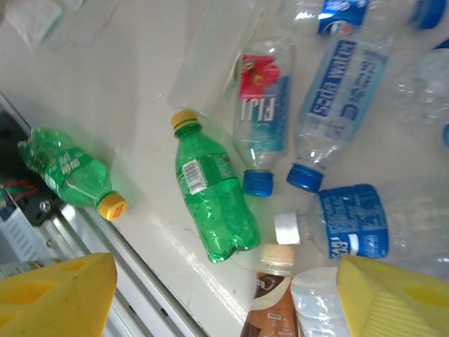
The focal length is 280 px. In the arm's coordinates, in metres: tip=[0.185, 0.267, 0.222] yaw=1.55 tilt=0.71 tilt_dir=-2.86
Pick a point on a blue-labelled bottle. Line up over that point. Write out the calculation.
Blue-labelled bottle: pixel (340, 91)
Spot straight below the gripper: (274, 240)
Offset right in the image ≈ 0.066 m
Offset up in the image ≈ 0.132 m
Image right, in the arm's axes = (cos(yaw), sin(yaw)) = (cos(1.55), sin(1.55)) = (0.021, 1.000)
Image up, in the arm's axes = (-sin(yaw), cos(yaw)) = (-1.000, 0.021)
Move = offset right × image right + offset up × image up = 0.066 × (0.021, 1.000) + 0.132 × (-1.000, 0.021) = (-0.131, 0.069) m
Target = tip + move = (0.185, 0.267) + (-0.131, 0.069) = (0.054, 0.336) m
Length of the move = √((-0.131)² + 0.069²) = 0.148 m
Lined up to begin with (within 0.02 m)? 0.148 ≥ 0.02, so no
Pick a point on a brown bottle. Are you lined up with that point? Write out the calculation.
Brown bottle: pixel (270, 309)
Spot straight below the gripper: (274, 240)
Offset right in the image ≈ -0.003 m
Offset up in the image ≈ -0.058 m
Image right, in the arm's axes = (cos(yaw), sin(yaw)) = (cos(1.55), sin(1.55)) = (0.021, 1.000)
Image up, in the arm's axes = (-sin(yaw), cos(yaw)) = (-1.000, 0.021)
Move = offset right × image right + offset up × image up = -0.003 × (0.021, 1.000) + (-0.058) × (-1.000, 0.021) = (0.058, -0.004) m
Target = tip + move = (0.185, 0.267) + (0.058, -0.004) = (0.243, 0.263) m
Length of the move = √(0.058² + (-0.004)²) = 0.058 m
Lined up (within 0.02 m)? 0.058 ≥ 0.02, so no
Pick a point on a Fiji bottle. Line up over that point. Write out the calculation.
Fiji bottle: pixel (263, 116)
Spot straight below the gripper: (274, 240)
Offset right in the image ≈ -0.003 m
Offset up in the image ≈ 0.118 m
Image right, in the arm's axes = (cos(yaw), sin(yaw)) = (cos(1.55), sin(1.55)) = (0.021, 1.000)
Image up, in the arm's axes = (-sin(yaw), cos(yaw)) = (-1.000, 0.021)
Move = offset right × image right + offset up × image up = -0.003 × (0.021, 1.000) + 0.118 × (-1.000, 0.021) = (-0.118, -0.001) m
Target = tip + move = (0.185, 0.267) + (-0.118, -0.001) = (0.067, 0.266) m
Length of the move = √((-0.118)² + (-0.001)²) = 0.118 m
Lined up to begin with (within 0.02 m)? 0.118 ≥ 0.02, so no
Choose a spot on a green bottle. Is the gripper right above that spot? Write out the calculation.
Green bottle: pixel (214, 203)
Spot straight below the gripper: (274, 240)
Offset right in the image ≈ -0.051 m
Offset up in the image ≈ 0.034 m
Image right, in the arm's axes = (cos(yaw), sin(yaw)) = (cos(1.55), sin(1.55)) = (0.021, 1.000)
Image up, in the arm's axes = (-sin(yaw), cos(yaw)) = (-1.000, 0.021)
Move = offset right × image right + offset up × image up = -0.051 × (0.021, 1.000) + 0.034 × (-1.000, 0.021) = (-0.035, -0.050) m
Target = tip + move = (0.185, 0.267) + (-0.035, -0.050) = (0.150, 0.217) m
Length of the move = √((-0.035)² + (-0.050)²) = 0.061 m
Lined up (within 0.02 m)? 0.061 ≥ 0.02, so no
